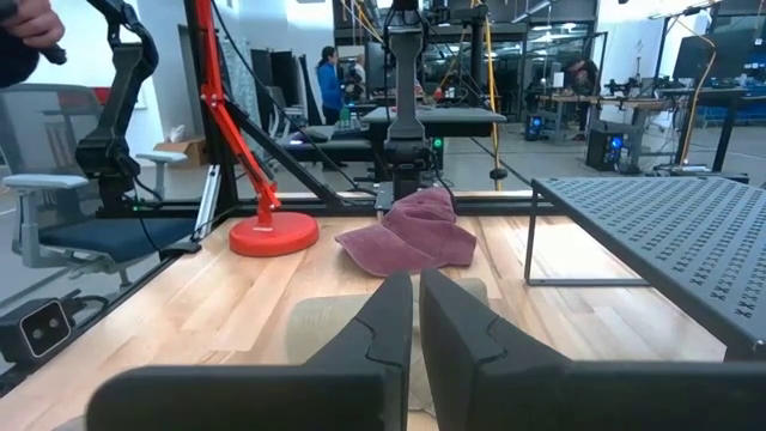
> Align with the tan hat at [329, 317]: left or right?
Left
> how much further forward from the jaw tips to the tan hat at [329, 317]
Roughly 0.213 m
